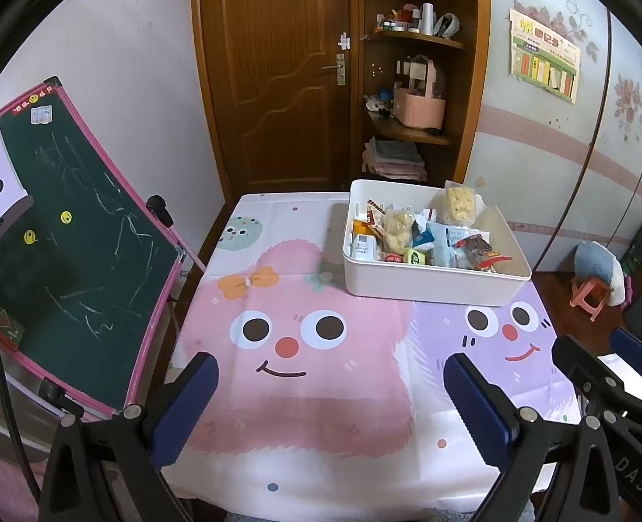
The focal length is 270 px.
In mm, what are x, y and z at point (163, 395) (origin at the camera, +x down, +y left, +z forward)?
(44, 53, 70)

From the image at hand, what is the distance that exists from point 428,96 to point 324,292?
37.43 inches

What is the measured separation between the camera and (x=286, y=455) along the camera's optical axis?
0.261 metres

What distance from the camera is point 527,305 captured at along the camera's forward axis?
39.7cm

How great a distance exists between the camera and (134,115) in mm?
753

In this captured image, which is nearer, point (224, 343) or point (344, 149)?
point (224, 343)

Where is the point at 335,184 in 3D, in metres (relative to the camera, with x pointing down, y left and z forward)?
(-0.509, -0.093, 1.733)

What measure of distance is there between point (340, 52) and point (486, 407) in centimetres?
159.2

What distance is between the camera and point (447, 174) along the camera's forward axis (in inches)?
39.61

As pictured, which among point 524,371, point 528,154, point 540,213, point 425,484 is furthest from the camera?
point 540,213

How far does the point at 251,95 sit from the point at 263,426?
1.595m

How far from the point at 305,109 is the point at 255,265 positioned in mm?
1254

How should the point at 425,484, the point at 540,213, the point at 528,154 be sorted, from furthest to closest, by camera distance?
the point at 540,213 > the point at 528,154 > the point at 425,484

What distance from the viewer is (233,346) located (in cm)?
37.5

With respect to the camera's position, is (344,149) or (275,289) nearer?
(275,289)

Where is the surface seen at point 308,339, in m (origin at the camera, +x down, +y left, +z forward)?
(0.114, 0.019, 0.382)

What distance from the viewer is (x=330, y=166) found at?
5.396 feet

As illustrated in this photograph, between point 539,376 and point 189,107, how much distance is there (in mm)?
1717

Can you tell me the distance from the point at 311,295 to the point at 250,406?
0.666ft

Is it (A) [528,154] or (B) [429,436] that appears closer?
(B) [429,436]

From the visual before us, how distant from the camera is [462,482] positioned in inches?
8.31

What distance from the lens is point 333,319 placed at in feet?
1.334

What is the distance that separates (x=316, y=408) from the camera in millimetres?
306
